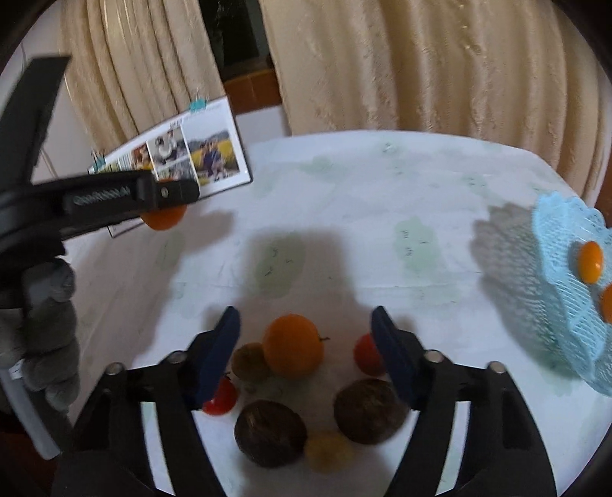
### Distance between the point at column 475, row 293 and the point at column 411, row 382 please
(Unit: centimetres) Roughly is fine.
13

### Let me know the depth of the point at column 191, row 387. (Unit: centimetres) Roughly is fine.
6

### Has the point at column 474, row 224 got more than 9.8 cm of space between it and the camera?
yes

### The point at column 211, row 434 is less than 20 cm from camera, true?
yes

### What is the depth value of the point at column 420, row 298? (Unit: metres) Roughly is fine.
0.16

